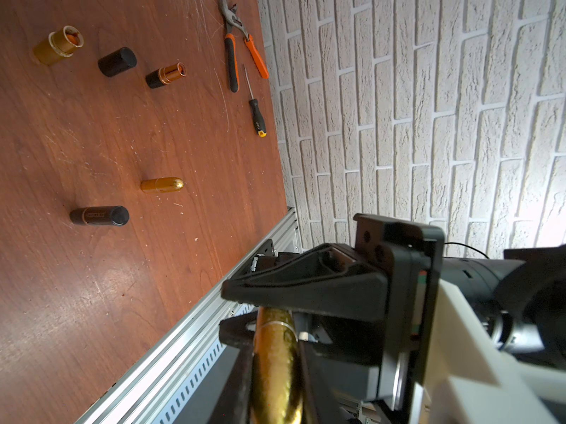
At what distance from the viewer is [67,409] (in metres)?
0.26

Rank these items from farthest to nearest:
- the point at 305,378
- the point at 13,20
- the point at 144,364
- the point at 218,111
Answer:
the point at 218,111 → the point at 144,364 → the point at 13,20 → the point at 305,378

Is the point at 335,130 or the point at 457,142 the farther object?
the point at 335,130

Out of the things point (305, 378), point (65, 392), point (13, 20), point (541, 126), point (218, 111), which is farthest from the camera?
point (541, 126)

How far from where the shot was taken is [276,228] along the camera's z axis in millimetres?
723

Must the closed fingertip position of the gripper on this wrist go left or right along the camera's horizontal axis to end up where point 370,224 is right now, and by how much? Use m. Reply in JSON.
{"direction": "right", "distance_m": 0.055}

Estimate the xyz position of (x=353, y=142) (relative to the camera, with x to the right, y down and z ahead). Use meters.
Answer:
(0.206, -0.191, 0.711)

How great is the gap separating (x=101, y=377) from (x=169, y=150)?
30.9 cm

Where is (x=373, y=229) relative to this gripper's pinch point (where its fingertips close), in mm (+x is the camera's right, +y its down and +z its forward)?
(56, -43, 48)

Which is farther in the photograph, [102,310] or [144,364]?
[144,364]

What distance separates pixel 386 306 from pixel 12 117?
0.36 meters

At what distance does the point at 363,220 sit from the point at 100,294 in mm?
326

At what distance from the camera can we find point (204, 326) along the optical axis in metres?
0.45

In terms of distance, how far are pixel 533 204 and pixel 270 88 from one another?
725 mm

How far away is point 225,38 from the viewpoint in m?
0.51

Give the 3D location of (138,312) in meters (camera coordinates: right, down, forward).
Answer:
(-0.209, 0.135, 0.334)

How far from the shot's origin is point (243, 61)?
0.57 meters

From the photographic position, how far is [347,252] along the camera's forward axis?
0.478ft

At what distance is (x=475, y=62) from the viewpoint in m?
0.55

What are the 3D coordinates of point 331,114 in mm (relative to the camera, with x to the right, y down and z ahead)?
(143, -267, 711)

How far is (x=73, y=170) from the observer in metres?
0.27

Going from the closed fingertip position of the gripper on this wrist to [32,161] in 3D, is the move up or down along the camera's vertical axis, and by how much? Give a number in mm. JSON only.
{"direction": "up", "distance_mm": 101}

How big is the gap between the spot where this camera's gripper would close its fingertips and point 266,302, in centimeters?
2.5

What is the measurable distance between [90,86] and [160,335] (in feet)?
1.10

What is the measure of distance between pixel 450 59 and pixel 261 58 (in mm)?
460

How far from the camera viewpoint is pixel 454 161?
0.63 meters

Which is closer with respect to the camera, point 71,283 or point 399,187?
point 71,283
